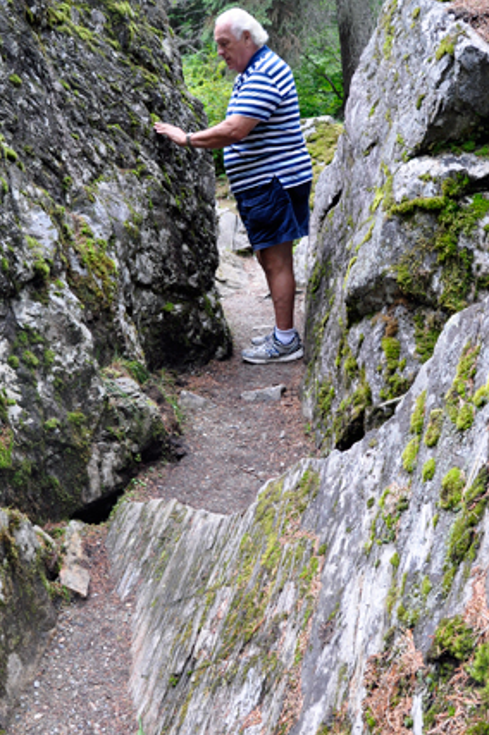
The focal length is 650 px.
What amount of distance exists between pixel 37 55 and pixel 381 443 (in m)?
5.32

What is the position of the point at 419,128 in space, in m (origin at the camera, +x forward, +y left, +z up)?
(4.16, -1.11, 1.52)

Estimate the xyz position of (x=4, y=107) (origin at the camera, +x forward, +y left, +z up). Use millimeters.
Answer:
(5385, 2039, 2208)

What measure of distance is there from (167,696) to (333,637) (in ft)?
4.34

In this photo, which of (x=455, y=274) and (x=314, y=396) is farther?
(x=314, y=396)

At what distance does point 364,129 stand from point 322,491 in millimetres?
3570

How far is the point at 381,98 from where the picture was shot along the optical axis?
5111 millimetres

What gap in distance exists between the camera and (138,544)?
4.48 metres

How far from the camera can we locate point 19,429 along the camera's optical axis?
15.2ft

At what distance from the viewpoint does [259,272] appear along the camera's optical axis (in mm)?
12900

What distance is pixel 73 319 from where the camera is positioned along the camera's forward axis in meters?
5.26

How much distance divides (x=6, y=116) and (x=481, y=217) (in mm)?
3975

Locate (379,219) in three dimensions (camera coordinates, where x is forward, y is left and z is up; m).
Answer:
(4.33, -0.89, 0.98)

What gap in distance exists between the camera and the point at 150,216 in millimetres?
7190

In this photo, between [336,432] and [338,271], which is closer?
[336,432]

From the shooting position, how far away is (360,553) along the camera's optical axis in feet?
7.67

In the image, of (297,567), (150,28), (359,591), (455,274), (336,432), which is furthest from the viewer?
(150,28)

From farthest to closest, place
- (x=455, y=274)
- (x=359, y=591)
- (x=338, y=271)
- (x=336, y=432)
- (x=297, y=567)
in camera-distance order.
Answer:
1. (x=338, y=271)
2. (x=336, y=432)
3. (x=455, y=274)
4. (x=297, y=567)
5. (x=359, y=591)

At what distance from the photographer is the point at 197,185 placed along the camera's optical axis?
325 inches

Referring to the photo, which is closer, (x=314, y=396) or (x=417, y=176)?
(x=417, y=176)

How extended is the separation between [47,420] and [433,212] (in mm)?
3069

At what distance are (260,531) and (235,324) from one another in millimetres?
6504

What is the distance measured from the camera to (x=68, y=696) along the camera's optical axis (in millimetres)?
3531
